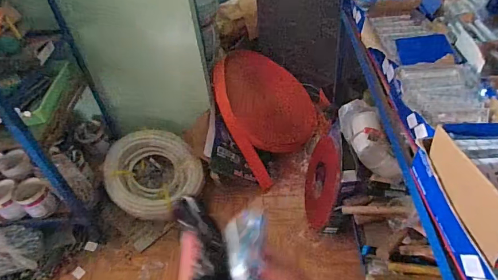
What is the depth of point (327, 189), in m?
1.36
